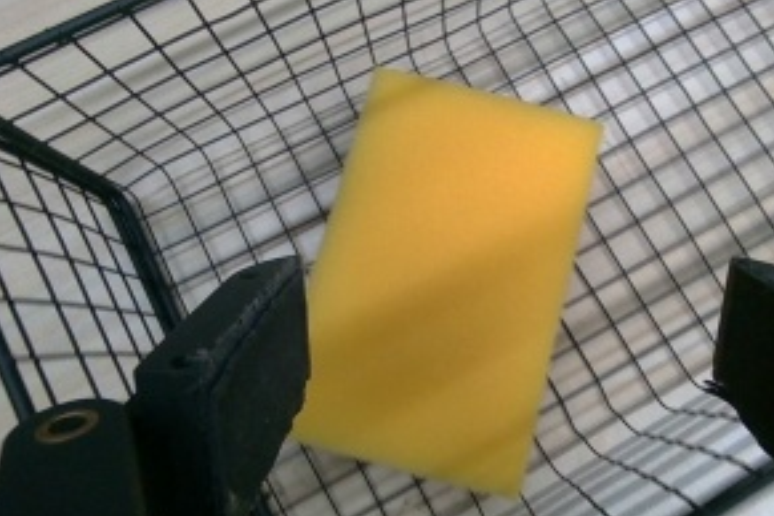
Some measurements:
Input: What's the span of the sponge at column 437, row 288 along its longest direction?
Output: around 105 millimetres
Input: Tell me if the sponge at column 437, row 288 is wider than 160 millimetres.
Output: no
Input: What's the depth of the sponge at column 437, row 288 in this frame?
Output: around 157 millimetres
